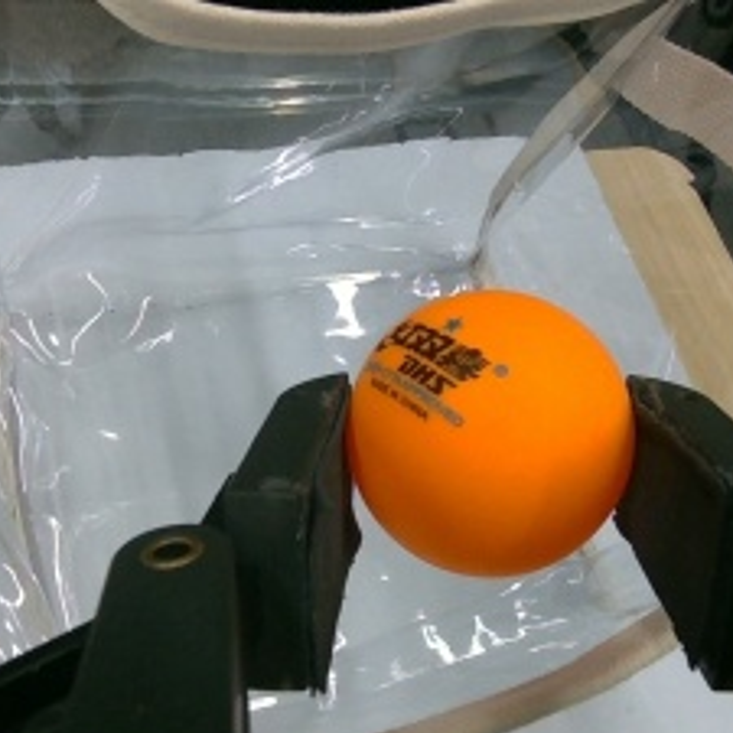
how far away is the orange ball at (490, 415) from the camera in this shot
Around 2.8 in.

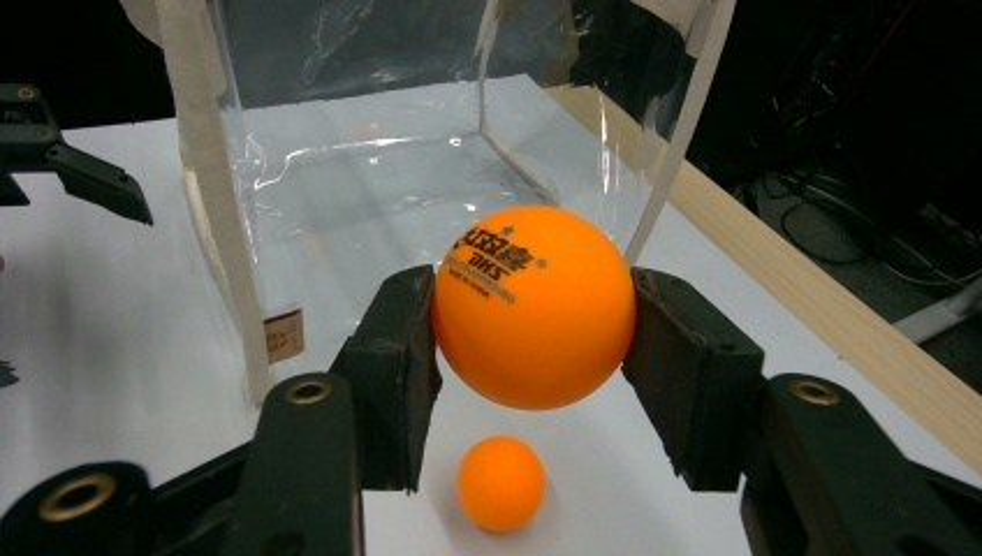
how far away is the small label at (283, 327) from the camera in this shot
Around 8.8 in.

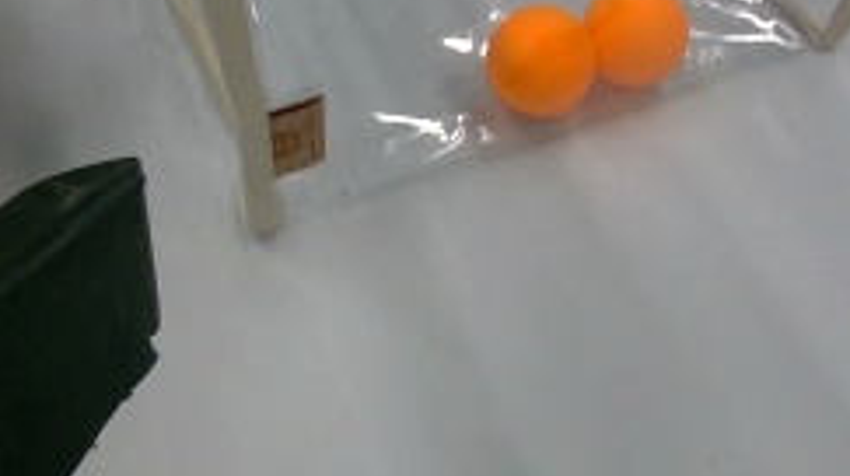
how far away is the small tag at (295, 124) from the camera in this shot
Around 8.7 in.

